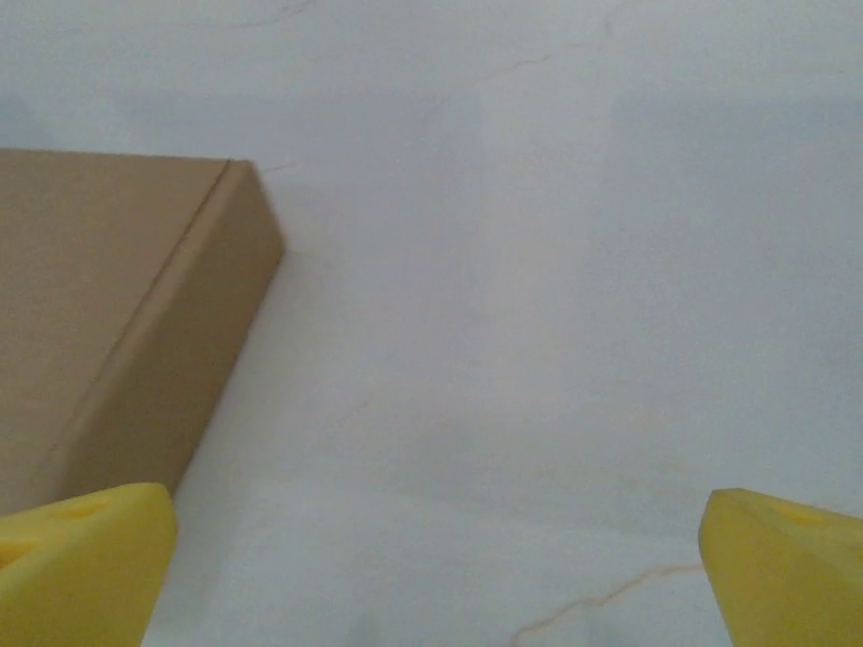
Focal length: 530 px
Is the box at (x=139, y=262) beyond where the jaws end up after a 20 cm advance along their pointing direction? (yes/no)
no
How do I reposition the tool tip sideways and up or down so it's aimed at the box?
left by 10.3 cm, up by 0.9 cm
